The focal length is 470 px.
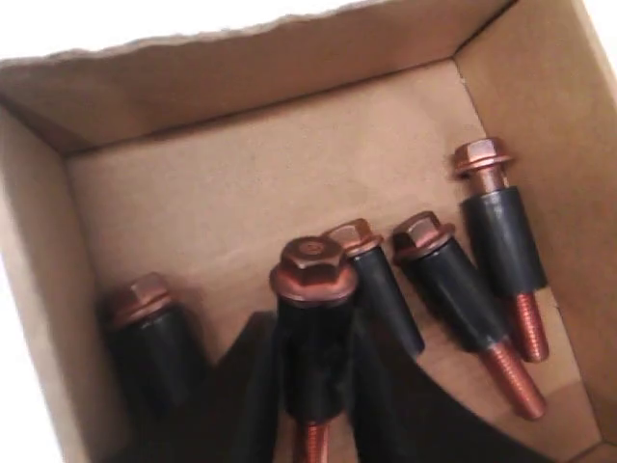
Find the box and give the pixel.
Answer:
(241, 77)

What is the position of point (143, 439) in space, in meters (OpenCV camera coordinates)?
(-0.023, 0.031, 0.066)

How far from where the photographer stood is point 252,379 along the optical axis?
0.273 feet

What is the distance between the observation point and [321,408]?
104 millimetres

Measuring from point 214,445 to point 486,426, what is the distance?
0.038 m

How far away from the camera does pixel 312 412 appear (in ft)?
0.342

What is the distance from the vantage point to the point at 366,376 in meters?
0.090

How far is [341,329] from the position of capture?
9.9cm

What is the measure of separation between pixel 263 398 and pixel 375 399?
0.020 meters

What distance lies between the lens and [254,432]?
73mm

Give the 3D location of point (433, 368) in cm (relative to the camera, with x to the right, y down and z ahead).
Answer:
(4.0, 5.0, 15.3)

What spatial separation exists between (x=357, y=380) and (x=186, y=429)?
0.139ft

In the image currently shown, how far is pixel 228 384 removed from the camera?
0.268 feet

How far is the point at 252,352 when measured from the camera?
9.2 cm
